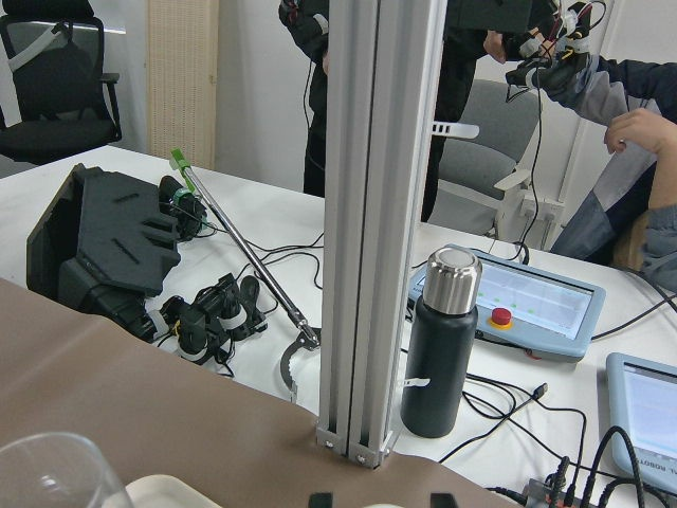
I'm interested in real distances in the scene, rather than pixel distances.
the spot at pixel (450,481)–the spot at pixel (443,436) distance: 0.178 meters
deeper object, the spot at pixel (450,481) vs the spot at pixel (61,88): the spot at pixel (61,88)
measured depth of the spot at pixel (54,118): 2.747 meters
